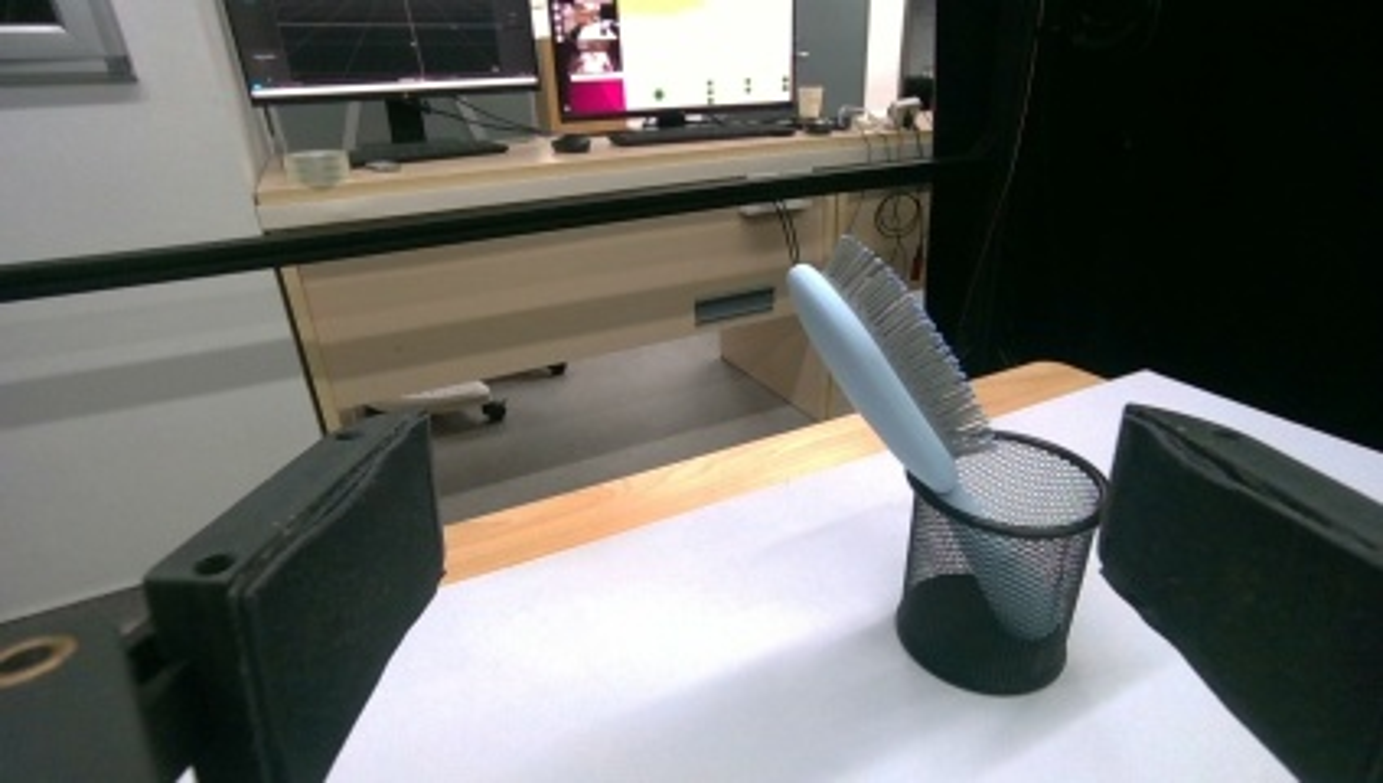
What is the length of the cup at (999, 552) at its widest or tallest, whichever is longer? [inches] 5.0 inches.
